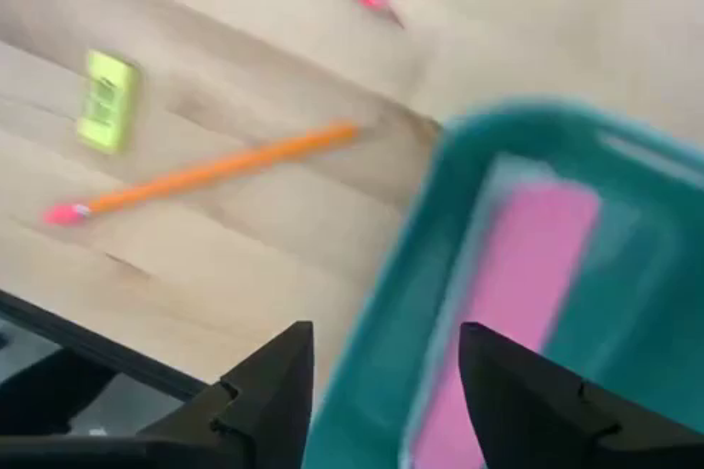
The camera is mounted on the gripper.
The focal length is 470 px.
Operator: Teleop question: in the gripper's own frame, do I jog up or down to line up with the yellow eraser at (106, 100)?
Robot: up
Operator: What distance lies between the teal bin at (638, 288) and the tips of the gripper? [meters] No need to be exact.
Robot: 0.17
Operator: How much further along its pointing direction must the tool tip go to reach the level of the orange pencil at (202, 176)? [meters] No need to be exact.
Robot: 0.15
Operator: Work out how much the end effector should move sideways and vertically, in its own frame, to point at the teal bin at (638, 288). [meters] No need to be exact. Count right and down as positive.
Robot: 0.13, 0.03
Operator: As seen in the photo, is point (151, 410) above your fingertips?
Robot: no
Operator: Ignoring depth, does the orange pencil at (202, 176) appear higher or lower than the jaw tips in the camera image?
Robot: higher
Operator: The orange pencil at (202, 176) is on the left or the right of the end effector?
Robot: left
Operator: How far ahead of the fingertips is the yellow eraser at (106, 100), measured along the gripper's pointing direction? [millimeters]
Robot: 156
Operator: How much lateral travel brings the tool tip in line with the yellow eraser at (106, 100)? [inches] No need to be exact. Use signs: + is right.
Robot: -5
